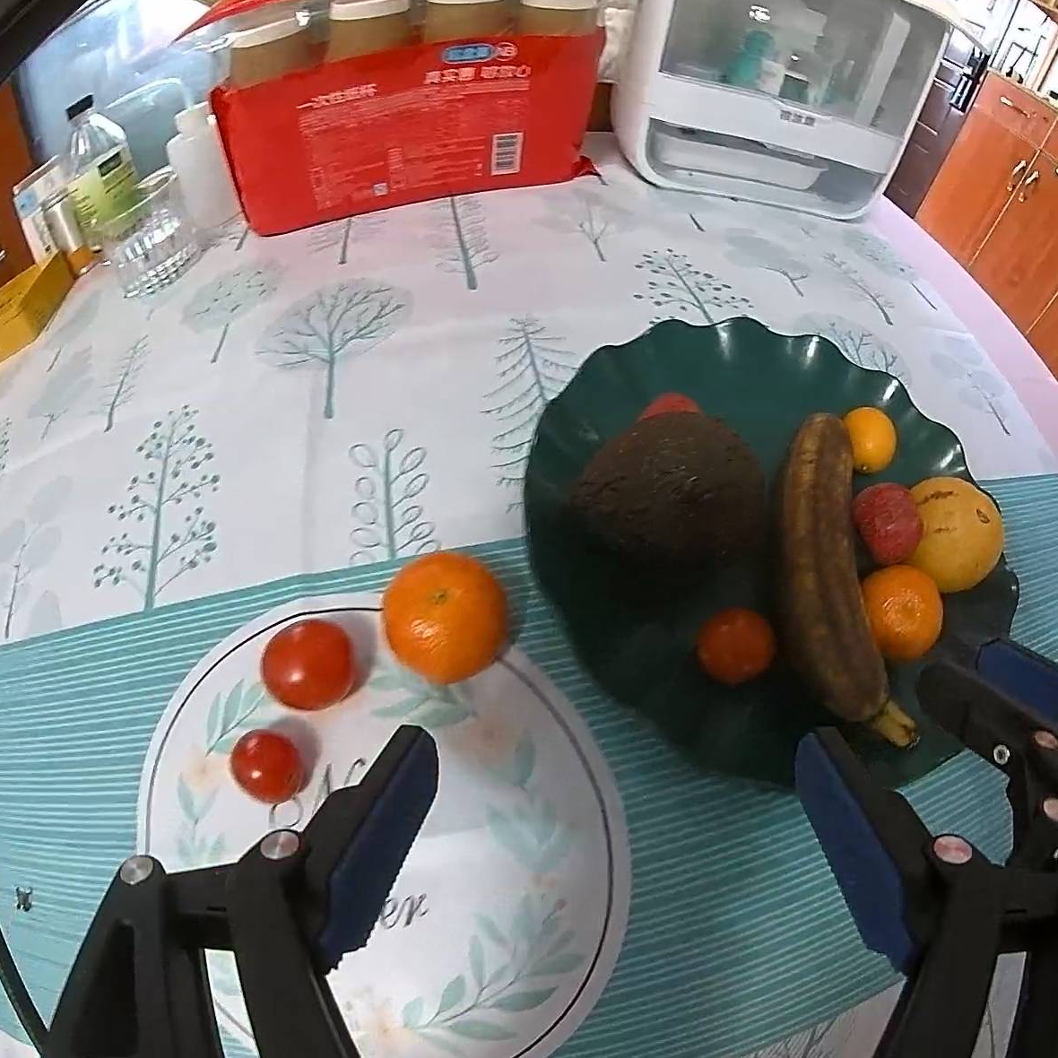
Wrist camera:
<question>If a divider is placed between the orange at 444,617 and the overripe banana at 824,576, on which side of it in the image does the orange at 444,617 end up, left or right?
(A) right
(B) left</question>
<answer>B</answer>
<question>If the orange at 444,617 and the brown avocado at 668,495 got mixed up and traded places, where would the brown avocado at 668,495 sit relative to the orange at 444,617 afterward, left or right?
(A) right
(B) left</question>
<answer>B</answer>
